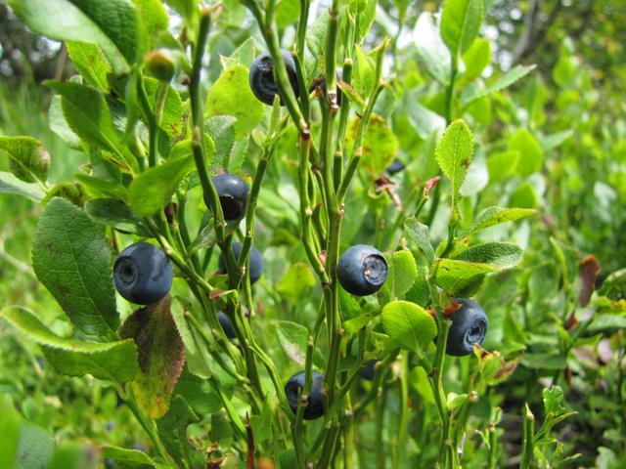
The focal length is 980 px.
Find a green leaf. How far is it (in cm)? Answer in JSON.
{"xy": [76, 267], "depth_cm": 12.8}
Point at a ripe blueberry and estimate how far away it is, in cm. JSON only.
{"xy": [143, 274], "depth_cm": 12.3}
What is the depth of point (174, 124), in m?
0.127
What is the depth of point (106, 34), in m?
0.112
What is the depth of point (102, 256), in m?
0.129
